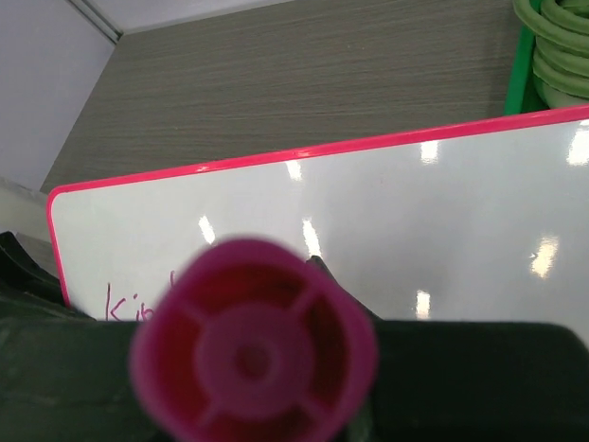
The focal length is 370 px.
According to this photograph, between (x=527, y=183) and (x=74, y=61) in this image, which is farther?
(x=74, y=61)

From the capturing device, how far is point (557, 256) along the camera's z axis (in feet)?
0.485

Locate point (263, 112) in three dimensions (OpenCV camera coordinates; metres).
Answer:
(-0.040, -0.141, 0.479)

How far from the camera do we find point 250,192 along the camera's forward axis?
0.209m

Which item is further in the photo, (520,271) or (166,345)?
(520,271)

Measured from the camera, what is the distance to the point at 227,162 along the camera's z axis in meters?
0.214

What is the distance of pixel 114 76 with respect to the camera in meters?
0.690

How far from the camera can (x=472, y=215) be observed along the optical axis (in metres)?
0.159

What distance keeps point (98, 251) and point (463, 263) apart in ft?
0.830

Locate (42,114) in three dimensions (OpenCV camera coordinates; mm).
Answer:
(-474, -199, 692)

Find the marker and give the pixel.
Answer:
(254, 356)

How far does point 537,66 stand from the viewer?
27.4cm

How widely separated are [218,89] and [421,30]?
0.285 m

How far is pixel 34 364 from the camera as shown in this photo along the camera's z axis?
3.5 cm

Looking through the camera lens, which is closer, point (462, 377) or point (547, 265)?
point (462, 377)

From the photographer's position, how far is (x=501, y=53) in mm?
364

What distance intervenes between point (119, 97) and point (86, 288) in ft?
1.541

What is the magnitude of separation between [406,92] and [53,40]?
68.1cm
